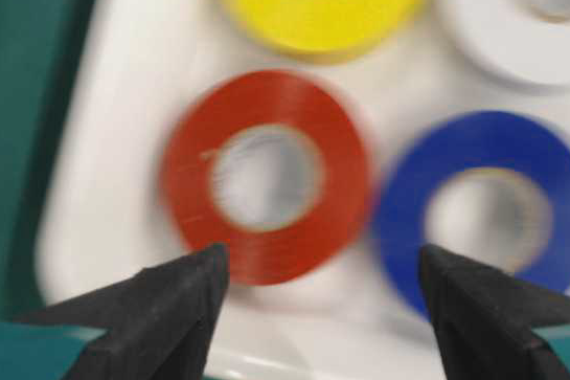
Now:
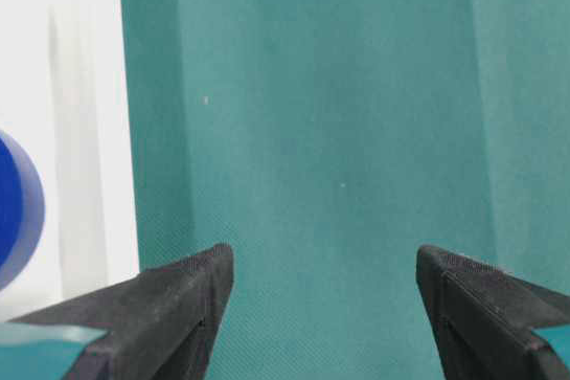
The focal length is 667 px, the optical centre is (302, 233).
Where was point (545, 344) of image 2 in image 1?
on the gripper
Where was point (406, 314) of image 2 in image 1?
out of view
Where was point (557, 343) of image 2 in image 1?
on the gripper
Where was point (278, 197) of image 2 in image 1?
out of view
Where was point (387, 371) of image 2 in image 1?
out of view
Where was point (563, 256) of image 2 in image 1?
out of view
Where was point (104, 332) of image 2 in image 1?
on the gripper
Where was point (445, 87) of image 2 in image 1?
out of view
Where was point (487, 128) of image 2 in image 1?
out of view
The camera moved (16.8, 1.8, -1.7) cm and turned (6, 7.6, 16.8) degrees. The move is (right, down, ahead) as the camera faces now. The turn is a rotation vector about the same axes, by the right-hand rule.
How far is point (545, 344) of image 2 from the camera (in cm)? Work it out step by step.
Same point in image 1: it moves with the camera, so can't triangulate
Depth ≈ 9.6 cm
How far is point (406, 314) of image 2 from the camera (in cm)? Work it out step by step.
Same point in image 1: out of view, so can't triangulate
Depth ≈ 25.5 cm
